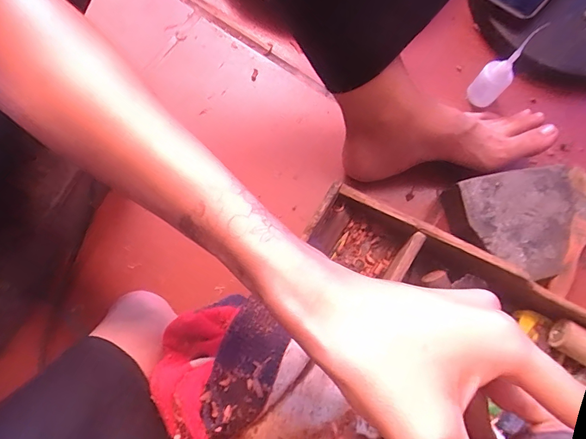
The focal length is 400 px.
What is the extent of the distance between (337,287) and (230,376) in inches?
5.82

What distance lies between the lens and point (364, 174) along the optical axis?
0.481 metres

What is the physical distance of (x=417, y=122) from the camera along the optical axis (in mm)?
397

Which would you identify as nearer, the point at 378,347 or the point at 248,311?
the point at 378,347

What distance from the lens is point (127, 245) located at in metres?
0.484

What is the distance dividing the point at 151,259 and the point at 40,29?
12.43 inches

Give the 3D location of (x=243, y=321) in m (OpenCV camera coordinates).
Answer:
(-0.038, 0.080, 0.315)

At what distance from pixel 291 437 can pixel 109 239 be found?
32.3 centimetres

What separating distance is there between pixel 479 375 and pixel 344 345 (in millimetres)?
57

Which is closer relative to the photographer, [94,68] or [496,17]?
[94,68]

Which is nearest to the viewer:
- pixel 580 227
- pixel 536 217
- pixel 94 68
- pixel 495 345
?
pixel 495 345

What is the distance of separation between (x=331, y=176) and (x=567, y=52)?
0.327 m

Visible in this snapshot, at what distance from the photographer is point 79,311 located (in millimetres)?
480

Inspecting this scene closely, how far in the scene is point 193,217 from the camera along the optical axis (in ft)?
0.648

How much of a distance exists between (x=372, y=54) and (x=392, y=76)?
0.438ft

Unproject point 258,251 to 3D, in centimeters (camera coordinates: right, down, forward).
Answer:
(-1.6, 1.5, 18.5)

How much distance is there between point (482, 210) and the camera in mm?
420

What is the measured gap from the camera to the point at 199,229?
20.0 centimetres

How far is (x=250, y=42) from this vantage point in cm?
52.9

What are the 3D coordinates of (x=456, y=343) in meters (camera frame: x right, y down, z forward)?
(0.069, 0.052, 0.169)

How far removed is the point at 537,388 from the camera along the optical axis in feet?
0.548

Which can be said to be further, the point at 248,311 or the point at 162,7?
the point at 162,7

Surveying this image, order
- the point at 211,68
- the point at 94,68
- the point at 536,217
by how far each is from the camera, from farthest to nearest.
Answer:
the point at 211,68
the point at 536,217
the point at 94,68
